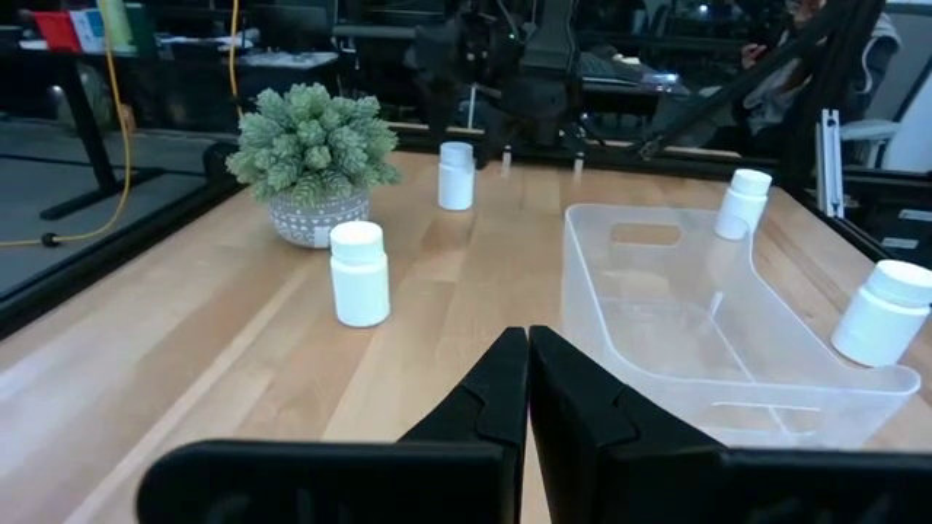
Edge to edge, how wide is the plant located at x=318, y=140? (in m) No need to be exact.
0.14 m
What's the bottle located at x=357, y=248's width? (in m) No need to be exact.
Probably around 0.04 m.
Say the depth of the plant located at x=318, y=140. (in m) No need to be exact.
I'd estimate 0.40 m.
Length of the bottle located at x=357, y=248? (in m) No need to be exact.
Probably 0.08 m.
